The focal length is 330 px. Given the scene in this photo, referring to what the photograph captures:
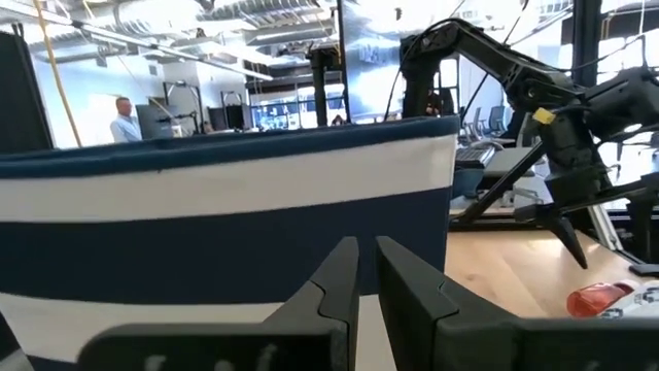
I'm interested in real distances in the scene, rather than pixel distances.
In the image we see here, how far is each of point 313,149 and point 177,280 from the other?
0.131 meters

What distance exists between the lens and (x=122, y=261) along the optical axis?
0.226 meters

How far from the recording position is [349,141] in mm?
196

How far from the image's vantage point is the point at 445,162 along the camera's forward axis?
0.201m

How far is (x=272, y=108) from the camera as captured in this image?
4995 millimetres

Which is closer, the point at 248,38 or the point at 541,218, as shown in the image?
the point at 541,218

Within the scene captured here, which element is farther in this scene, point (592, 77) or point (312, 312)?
point (592, 77)

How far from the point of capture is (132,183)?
21.0 cm

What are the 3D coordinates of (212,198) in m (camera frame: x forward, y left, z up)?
(0.208, 0.075, -0.006)

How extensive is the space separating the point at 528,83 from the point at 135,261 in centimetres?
51.5

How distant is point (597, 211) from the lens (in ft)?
2.089

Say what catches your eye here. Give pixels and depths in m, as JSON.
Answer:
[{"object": "bin wall", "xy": [228, 206], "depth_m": 0.208}]

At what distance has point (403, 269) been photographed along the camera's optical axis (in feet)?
0.262

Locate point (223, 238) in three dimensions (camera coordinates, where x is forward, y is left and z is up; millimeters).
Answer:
(214, 70, -32)

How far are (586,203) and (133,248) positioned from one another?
1.625 feet

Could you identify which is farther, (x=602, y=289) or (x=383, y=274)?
(x=602, y=289)

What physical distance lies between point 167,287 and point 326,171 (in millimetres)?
138

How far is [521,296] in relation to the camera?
0.474 meters
